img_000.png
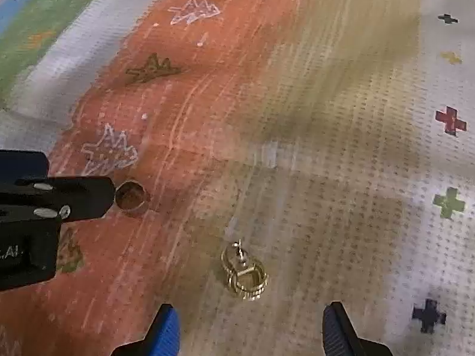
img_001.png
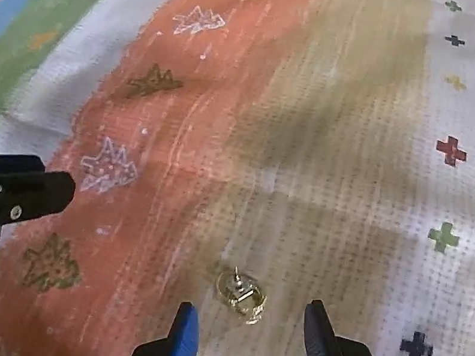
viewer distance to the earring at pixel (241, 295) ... 0.17 m
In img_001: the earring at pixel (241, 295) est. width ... 0.02 m
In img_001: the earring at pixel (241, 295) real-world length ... 0.03 m
